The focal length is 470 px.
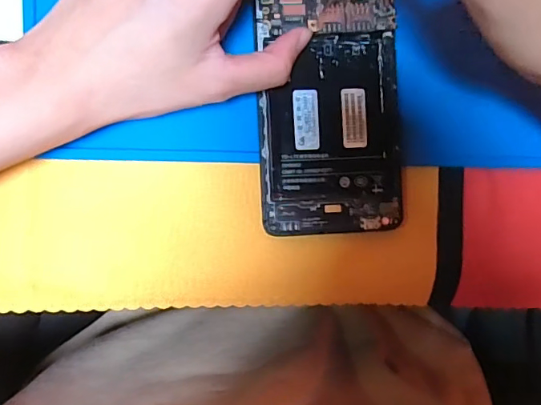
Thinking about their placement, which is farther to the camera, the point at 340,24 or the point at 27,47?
the point at 340,24

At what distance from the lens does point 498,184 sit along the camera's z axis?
257mm

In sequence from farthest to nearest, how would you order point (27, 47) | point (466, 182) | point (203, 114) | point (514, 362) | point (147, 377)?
point (514, 362), point (147, 377), point (466, 182), point (203, 114), point (27, 47)

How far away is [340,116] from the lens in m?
0.242

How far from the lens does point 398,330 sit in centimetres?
41.1

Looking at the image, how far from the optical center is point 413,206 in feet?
0.834

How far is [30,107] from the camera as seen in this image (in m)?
0.193

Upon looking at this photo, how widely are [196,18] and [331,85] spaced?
8.1 centimetres

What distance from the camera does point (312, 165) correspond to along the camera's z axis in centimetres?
24.1

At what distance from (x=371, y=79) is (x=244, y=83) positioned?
2.79 inches

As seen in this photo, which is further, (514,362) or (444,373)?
(514,362)

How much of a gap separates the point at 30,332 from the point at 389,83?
38.5cm

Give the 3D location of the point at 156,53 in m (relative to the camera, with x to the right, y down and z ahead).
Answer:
(-0.048, -0.063, 0.196)

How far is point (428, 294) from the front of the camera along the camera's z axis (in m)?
0.260

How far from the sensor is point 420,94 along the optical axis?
0.248m

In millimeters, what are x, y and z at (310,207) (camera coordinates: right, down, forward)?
(21, 2, 240)

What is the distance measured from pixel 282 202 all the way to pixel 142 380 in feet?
0.538

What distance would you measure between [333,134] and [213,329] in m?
0.182

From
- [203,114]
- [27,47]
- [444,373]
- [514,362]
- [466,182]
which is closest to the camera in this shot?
[27,47]

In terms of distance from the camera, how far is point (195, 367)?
31.5 centimetres

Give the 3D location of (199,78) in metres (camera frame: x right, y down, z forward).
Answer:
(-0.032, -0.056, 0.209)

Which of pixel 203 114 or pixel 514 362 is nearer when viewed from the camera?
pixel 203 114

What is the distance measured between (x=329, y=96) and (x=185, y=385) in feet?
0.667
